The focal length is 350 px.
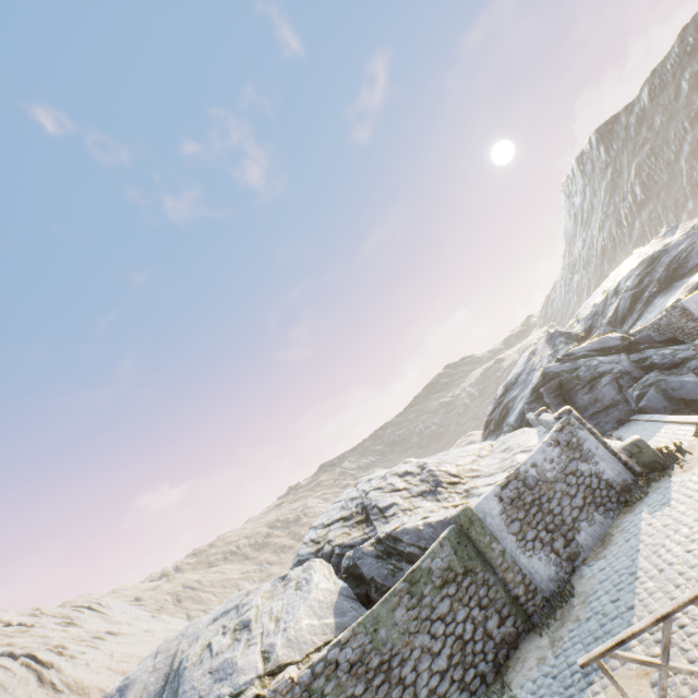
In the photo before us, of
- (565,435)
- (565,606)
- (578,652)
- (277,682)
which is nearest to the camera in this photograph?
(578,652)

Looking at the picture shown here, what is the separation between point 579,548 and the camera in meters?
10.6

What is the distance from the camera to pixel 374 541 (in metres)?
13.4

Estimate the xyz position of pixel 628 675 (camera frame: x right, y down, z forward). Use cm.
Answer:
(502, 586, 626)

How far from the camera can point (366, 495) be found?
20703 millimetres

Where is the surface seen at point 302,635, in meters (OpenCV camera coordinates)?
(-1.40, 8.63, 10.52)

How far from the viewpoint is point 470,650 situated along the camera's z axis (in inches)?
352

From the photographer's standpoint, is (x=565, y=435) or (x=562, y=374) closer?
(x=565, y=435)

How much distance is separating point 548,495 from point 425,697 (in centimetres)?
653

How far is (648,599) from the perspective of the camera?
7.42m

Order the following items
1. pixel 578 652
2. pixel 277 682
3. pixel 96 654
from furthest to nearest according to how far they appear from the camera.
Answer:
1. pixel 96 654
2. pixel 277 682
3. pixel 578 652

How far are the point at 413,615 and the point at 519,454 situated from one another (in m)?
11.3

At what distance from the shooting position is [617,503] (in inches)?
451

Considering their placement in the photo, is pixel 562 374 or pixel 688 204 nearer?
pixel 562 374

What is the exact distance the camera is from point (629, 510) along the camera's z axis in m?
10.9

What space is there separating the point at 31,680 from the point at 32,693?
1.28 meters

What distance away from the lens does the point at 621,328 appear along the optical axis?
2648cm

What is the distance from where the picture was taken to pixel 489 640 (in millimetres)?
9117

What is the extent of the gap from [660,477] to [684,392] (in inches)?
326

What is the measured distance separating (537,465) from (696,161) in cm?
10421

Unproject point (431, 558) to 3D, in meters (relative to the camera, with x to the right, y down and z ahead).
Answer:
(2.34, 5.97, 9.92)

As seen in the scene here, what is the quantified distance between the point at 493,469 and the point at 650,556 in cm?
989

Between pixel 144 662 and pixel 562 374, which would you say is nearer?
pixel 144 662
